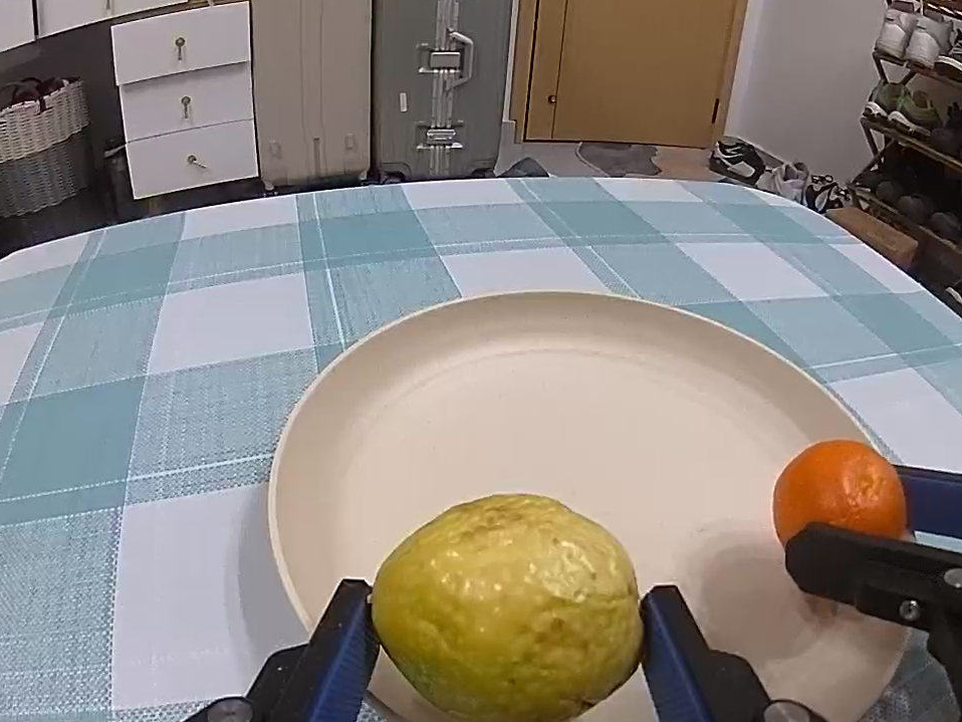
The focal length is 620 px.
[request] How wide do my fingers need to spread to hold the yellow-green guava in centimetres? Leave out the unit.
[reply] 4.5
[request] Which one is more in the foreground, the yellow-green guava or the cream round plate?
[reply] yellow-green guava
